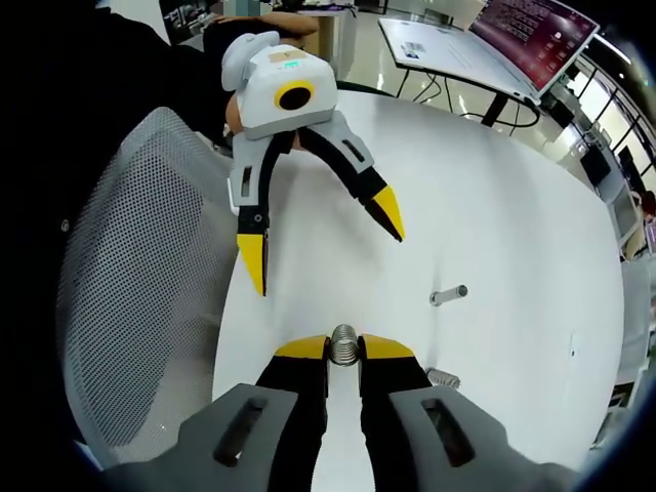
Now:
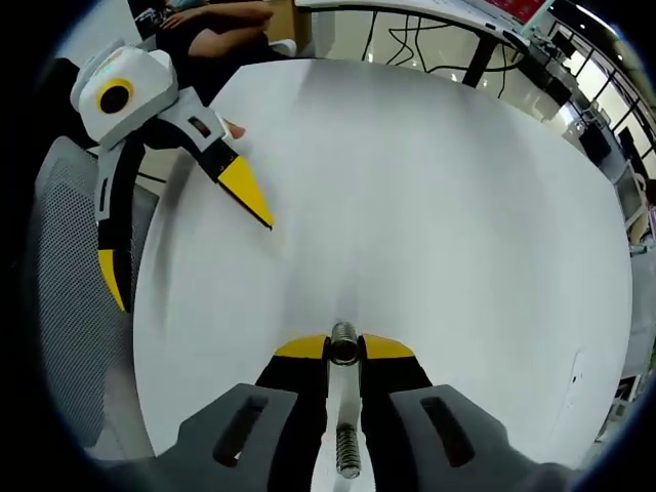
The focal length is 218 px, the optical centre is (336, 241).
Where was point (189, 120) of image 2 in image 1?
[342, 141]
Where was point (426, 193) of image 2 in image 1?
[468, 210]
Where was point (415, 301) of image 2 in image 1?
[466, 276]
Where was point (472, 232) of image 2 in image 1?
[494, 236]
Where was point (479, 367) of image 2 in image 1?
[505, 324]
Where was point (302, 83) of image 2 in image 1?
[374, 116]
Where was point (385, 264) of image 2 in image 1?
[449, 252]
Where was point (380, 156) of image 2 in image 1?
[439, 183]
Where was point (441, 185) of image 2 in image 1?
[475, 205]
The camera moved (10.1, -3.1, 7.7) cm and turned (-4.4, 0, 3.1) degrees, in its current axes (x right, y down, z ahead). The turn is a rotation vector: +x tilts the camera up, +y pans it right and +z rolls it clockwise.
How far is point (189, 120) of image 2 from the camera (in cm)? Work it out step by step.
In image 1: (342, 141)
Lens distortion: too large to triangulate
Estimated depth ≈ 10.8 cm
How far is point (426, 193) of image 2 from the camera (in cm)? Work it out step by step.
In image 1: (468, 210)
Lens distortion: too large to triangulate
Estimated depth ≈ 18.8 cm
